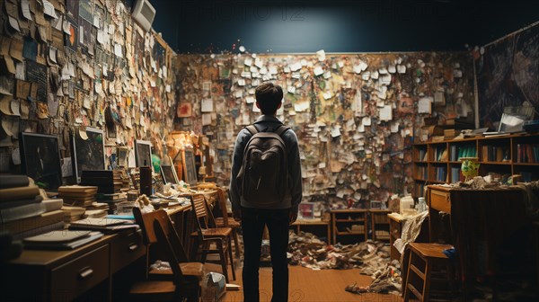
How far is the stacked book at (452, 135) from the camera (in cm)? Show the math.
Endpoints: (443, 132), (458, 132)
Real size ~ 20.7 cm
Apparent size = 458 - 443 = 15 px
Focal length ~ 370 px
Depth = focal length * real size / apparent size = 370 * 20.7 / 15 = 510.6 cm
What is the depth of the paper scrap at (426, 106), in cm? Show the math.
Endpoints: (425, 96), (425, 113)
Real size ~ 25.9 cm
Apparent size = 113 - 96 = 17 px
Depth = focal length * real size / apparent size = 370 * 25.9 / 17 = 563.7 cm
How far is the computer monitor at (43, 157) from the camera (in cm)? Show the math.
Endpoints: (47, 134), (47, 189)
Real size ~ 34.2 cm
Apparent size = 189 - 134 = 55 px
Depth = focal length * real size / apparent size = 370 * 34.2 / 55 = 230.1 cm
